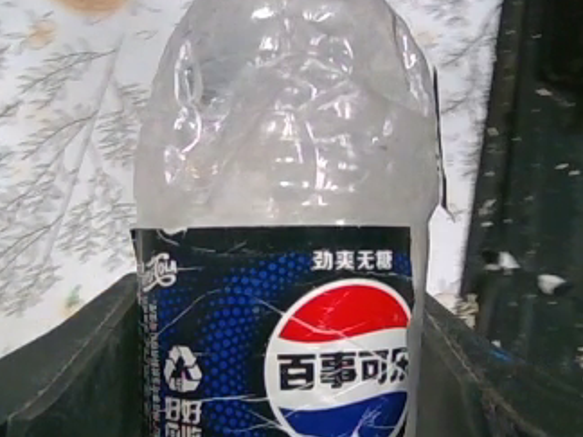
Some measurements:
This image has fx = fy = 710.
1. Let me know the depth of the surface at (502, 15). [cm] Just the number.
44.7
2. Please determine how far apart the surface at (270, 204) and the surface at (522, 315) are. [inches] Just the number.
12.1
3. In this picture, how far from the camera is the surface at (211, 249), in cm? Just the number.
10.1
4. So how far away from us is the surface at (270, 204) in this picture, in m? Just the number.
0.101
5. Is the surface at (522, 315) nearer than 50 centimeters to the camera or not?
yes
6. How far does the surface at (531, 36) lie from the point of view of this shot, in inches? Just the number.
17.6
